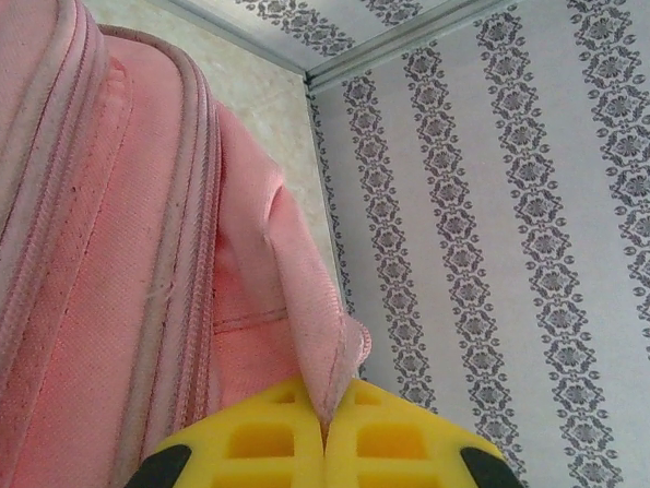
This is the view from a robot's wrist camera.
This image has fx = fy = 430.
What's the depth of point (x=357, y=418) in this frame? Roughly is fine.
7 cm
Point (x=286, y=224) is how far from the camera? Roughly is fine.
10 cm
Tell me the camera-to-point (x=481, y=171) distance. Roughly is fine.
73 cm
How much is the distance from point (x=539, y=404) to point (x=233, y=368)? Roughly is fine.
73 cm
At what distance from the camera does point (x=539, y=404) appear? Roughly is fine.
70 cm
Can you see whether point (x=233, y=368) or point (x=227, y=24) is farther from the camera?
Point (x=227, y=24)
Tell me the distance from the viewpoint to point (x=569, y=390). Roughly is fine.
67 cm
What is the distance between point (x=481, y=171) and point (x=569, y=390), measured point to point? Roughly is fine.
38 cm
